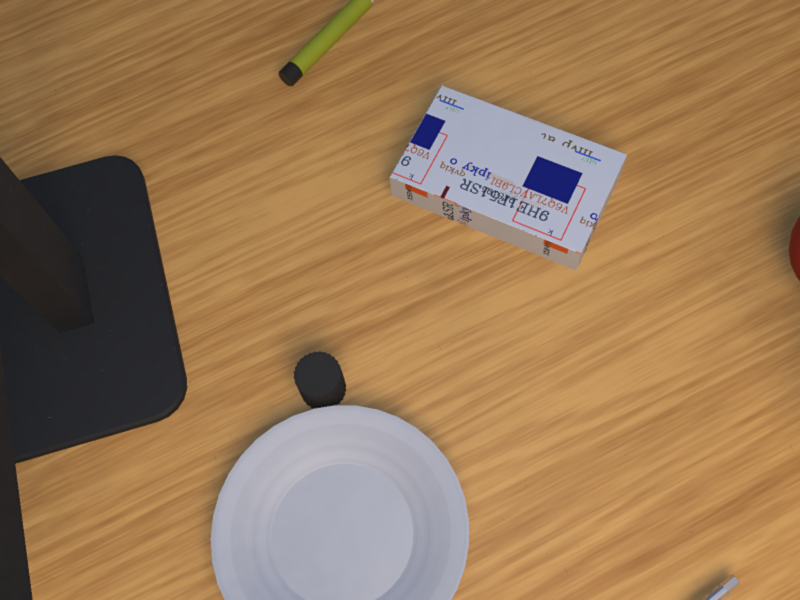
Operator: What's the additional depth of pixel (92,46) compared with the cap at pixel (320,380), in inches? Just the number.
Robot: 6.3
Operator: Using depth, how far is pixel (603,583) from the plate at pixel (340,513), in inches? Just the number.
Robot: 6.8
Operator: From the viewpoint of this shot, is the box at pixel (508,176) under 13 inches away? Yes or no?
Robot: No.
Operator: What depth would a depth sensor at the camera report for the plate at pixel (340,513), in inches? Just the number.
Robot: 24.5
